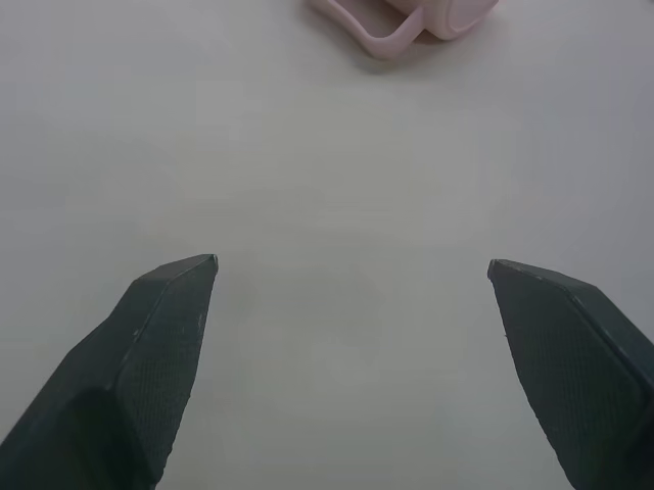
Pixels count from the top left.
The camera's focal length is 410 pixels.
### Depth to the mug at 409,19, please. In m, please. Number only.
0.211

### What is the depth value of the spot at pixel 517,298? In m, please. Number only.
0.086

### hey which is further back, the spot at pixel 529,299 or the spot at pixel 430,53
spot at pixel 430,53

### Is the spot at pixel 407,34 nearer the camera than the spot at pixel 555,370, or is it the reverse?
spot at pixel 555,370

